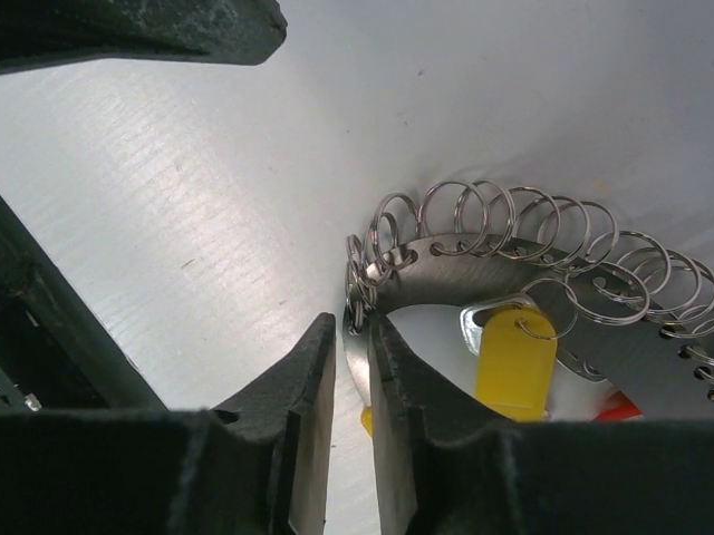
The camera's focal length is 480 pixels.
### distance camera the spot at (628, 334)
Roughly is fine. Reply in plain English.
The camera is separated from the spot at (628, 334) by 137mm.

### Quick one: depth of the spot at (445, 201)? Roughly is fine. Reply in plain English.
Relative to the camera, the spot at (445, 201) sits at a depth of 145mm.

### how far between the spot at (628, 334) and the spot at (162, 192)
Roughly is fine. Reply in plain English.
The estimated distance from the spot at (162, 192) to the spot at (628, 334) is 147mm.

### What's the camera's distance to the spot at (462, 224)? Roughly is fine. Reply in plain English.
From where the picture was taken, the spot at (462, 224) is about 145mm away.

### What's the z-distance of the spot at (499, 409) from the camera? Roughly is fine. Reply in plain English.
The camera sees the spot at (499, 409) at a depth of 145mm.

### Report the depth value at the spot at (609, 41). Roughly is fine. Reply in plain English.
The spot at (609, 41) is at a depth of 132mm.

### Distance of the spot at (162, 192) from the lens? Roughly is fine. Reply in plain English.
The scene depth at the spot at (162, 192) is 152mm.

